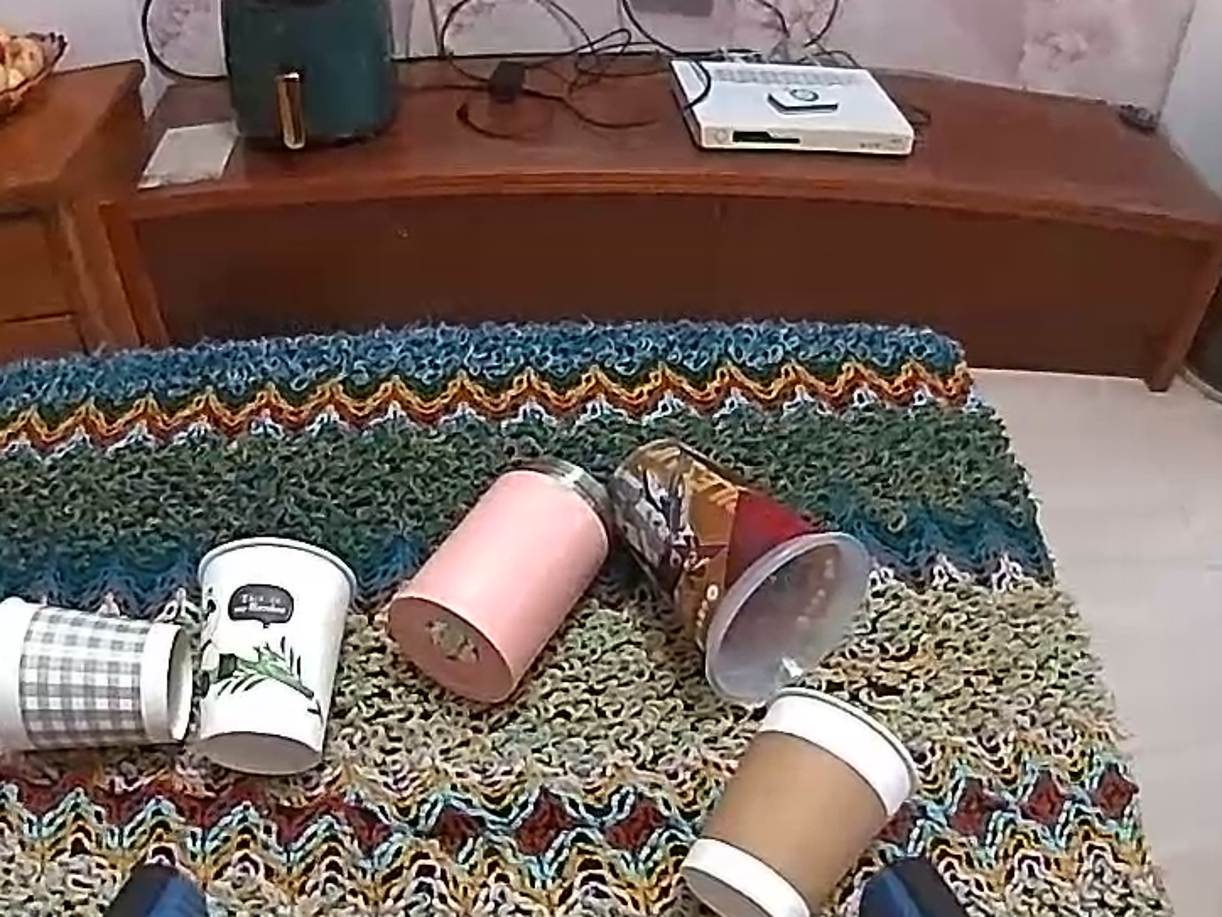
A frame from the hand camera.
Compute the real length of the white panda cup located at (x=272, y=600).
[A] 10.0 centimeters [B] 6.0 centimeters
A
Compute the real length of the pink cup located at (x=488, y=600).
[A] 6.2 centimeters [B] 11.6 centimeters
B
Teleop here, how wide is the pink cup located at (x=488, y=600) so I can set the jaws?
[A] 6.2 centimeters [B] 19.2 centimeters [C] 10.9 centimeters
A
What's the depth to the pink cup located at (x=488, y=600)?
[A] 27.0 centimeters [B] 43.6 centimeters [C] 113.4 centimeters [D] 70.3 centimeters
B
